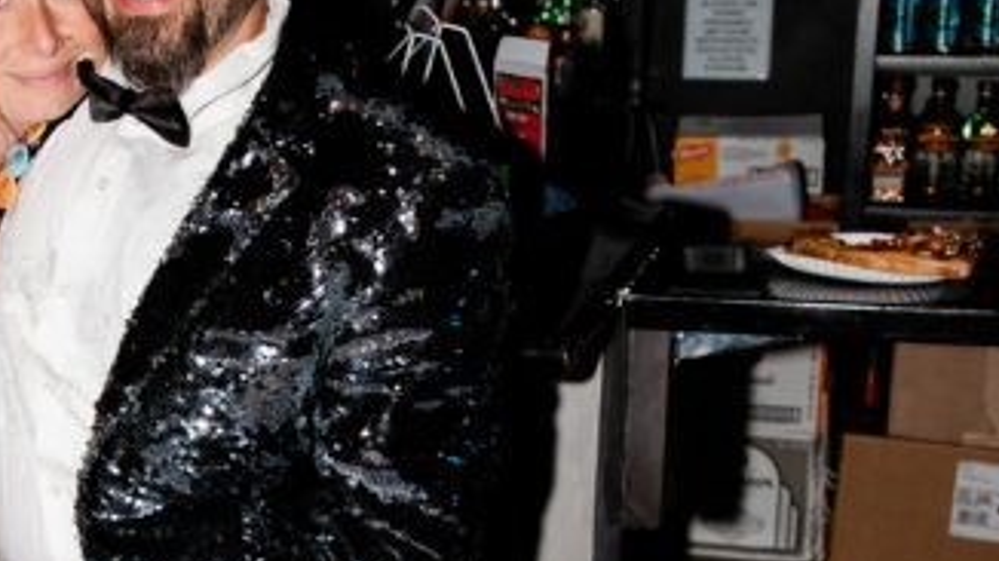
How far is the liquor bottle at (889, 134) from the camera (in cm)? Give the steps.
Endpoints: (892, 76), (887, 207)
Real span ≈ 35.1 cm
Span in pixels = √((892 - 887)² + (207 - 76)²) = 131 px
Focal length ≈ 1810 px
Distance from the camera = focal length · real span / span in pixels = 1810 · 35.1 / 131 = 485.0 cm
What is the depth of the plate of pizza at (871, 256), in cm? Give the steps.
Endpoints: (763, 254), (977, 256)
Real span ≈ 30.2 cm
Span in pixels = √((977 - 763)² + (256 - 254)²) = 214 px
Distance from the camera = focal length · real span / span in pixels = 1810 · 30.2 / 214 = 255.4 cm
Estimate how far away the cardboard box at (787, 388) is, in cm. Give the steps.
Endpoints: (788, 347), (788, 444)
Real span ≈ 24.5 cm
Span in pixels = 444 - 347 = 97 px
Distance from the camera = focal length · real span / span in pixels = 1810 · 24.5 / 97 = 457.2 cm
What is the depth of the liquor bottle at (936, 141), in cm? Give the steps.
Endpoints: (941, 78), (931, 203)
Real span ≈ 33.3 cm
Span in pixels = √((941 - 931)² + (203 - 78)²) = 125 px
Distance from the camera = focal length · real span / span in pixels = 1810 · 33.3 / 125 = 482.2 cm
